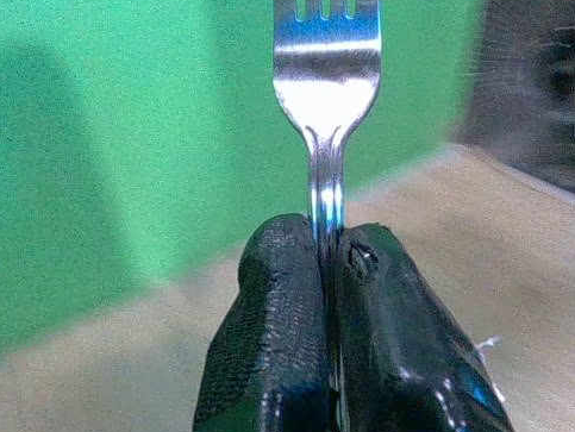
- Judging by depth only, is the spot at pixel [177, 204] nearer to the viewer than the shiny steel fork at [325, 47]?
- no
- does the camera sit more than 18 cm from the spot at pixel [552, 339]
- yes
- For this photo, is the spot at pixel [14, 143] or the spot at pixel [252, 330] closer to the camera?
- the spot at pixel [252, 330]
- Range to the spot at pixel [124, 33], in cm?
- about 26.0 cm
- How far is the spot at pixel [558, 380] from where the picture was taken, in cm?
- about 28.9 cm
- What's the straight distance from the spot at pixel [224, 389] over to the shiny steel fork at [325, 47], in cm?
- about 8.1 cm
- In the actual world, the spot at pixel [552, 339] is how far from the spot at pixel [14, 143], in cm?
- about 34.2 cm
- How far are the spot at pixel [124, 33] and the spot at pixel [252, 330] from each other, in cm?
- about 24.1 cm
